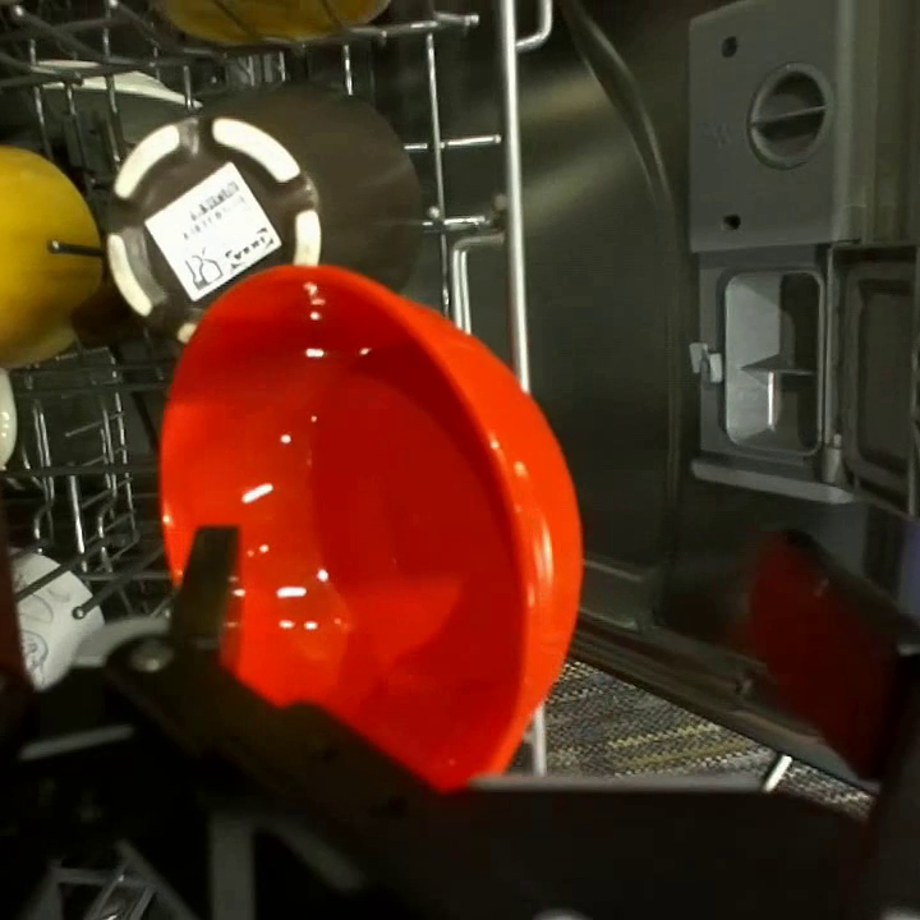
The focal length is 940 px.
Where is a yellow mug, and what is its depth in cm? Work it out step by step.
Location: (23, 208)
Edges: (18, 148), (47, 358)
Span in pixels = sqrt((47 - 18)**2 + (358 - 148)**2) = 212 px
Physical span ~ 7.7 cm
Depth = focal length * physical span / span in pixels = 940 * 7.7 / 212 = 34.1 cm
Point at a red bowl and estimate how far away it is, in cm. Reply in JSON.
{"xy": [358, 438], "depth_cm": 25.0}
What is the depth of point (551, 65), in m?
0.52
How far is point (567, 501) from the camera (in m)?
0.20
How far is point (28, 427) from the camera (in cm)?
41.0
